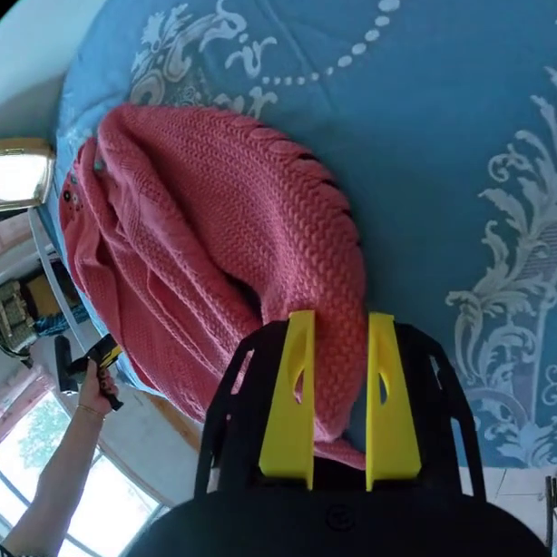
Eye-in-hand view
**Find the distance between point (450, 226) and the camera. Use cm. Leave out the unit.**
13.6

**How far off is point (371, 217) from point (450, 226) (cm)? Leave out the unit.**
5.4

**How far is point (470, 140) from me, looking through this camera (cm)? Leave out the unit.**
11.1

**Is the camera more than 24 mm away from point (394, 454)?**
yes

